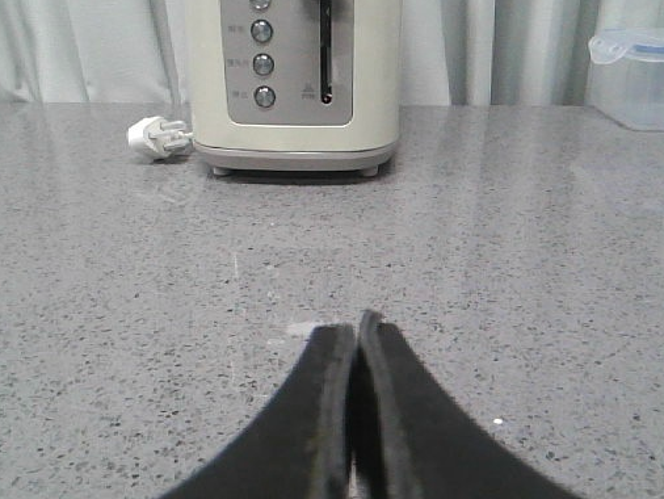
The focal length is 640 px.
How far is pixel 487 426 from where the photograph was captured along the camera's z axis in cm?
22.9

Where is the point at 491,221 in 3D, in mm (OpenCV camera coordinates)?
(98, -17, 393)

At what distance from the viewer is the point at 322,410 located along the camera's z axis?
0.088 metres

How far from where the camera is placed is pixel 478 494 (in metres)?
0.066

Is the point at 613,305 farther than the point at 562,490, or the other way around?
the point at 613,305

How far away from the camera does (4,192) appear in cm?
44.3

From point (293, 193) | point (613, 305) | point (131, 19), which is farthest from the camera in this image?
point (131, 19)

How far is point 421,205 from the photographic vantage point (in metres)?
0.418

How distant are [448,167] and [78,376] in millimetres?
315

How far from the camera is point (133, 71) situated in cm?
67.1

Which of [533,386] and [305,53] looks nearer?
[533,386]

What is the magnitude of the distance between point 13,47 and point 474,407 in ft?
2.066

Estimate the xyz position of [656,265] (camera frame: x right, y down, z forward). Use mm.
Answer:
(172, 9, 337)

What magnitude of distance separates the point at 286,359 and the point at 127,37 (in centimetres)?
50.3

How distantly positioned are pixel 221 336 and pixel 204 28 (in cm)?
22.0

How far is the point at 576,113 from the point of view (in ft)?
2.092

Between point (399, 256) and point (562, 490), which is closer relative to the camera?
point (562, 490)

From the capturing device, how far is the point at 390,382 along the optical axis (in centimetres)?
9.6

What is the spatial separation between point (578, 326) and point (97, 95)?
568 millimetres

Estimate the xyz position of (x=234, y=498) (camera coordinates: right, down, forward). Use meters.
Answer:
(-0.010, 0.025, 0.067)

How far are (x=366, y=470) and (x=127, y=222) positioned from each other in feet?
1.078

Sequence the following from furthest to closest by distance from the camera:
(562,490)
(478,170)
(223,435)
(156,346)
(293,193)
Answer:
(478,170), (293,193), (156,346), (223,435), (562,490)

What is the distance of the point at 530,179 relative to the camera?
1.513ft
